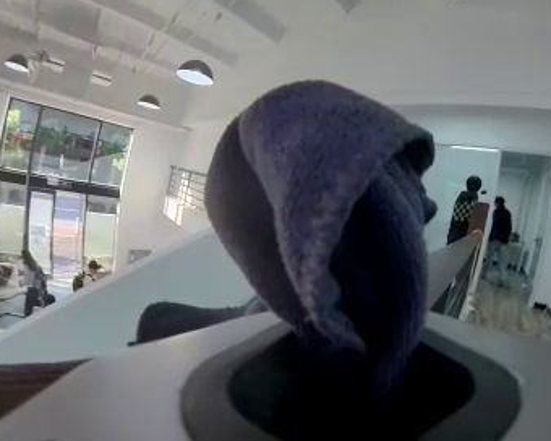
**Question:** How much more remote from the camera is the surface at column 140, row 102 than the surface at column 255, row 34, in feet? Answer in JSON.
**Answer:** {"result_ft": 4.0}

**Question:** From where this photo was taken, how far away is the surface at column 201, row 138, in feet? Answer in JSON.
**Answer:** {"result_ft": 18.5}

**Question:** Of the surface at column 174, row 114 and the surface at column 183, row 54, which one is farther from the camera? Answer in JSON.
**Answer:** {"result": "surface at column 174, row 114"}

**Question:** Could you estimate how far the surface at column 135, row 307 is from the camera, in feet? Answer in JSON.
**Answer:** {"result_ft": 4.9}

**Question:** Estimate the true distance between the surface at column 201, row 138 and the surface at column 490, row 169. Use feet. Answer in JSON.
**Answer:** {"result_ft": 19.2}

**Question:** Straight-line distance, the surface at column 140, row 102 to the surface at column 174, row 114, in feet? Answer in JSON.
**Answer:** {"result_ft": 4.7}

